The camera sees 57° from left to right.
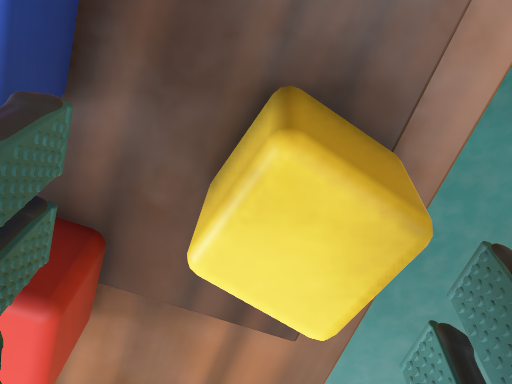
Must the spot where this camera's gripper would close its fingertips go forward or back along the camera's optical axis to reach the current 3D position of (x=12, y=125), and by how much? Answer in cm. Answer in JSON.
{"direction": "back", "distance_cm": 3.7}

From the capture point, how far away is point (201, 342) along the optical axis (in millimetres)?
266

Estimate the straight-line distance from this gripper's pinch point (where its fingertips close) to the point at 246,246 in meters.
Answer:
0.02

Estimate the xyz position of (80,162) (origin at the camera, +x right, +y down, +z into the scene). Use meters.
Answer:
(-0.078, -0.013, 0.211)

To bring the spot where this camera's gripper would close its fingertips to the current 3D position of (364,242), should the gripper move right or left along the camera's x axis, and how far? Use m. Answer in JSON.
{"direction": "right", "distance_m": 0.035}

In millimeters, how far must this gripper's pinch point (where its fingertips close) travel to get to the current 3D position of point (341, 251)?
35

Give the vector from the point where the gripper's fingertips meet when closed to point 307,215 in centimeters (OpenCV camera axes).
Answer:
(1.6, -0.9, 1.5)

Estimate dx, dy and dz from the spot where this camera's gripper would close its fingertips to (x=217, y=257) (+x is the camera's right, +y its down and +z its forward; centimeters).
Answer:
(-1.3, 0.6, 2.5)

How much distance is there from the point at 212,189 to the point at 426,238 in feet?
0.28

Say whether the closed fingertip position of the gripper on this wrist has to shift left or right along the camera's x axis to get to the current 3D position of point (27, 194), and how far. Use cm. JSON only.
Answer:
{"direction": "left", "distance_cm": 5.2}

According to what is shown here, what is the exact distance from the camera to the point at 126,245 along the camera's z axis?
230 millimetres

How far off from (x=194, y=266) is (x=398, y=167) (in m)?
0.09

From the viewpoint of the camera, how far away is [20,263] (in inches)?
4.67

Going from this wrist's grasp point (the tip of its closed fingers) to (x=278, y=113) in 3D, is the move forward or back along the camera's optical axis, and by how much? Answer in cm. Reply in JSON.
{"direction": "forward", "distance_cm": 2.6}

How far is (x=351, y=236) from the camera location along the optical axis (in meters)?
0.15

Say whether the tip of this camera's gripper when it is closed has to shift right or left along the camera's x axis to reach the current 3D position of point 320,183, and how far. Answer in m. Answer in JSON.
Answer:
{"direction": "right", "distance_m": 0.020}

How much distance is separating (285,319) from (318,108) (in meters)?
0.08

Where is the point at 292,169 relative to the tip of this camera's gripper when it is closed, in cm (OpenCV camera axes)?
(1.1, -2.3, 0.8)

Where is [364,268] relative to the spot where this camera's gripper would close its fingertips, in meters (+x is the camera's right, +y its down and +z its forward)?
(0.036, 0.009, 0.023)

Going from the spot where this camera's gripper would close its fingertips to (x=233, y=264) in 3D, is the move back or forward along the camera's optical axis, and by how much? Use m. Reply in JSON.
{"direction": "forward", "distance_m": 0.026}
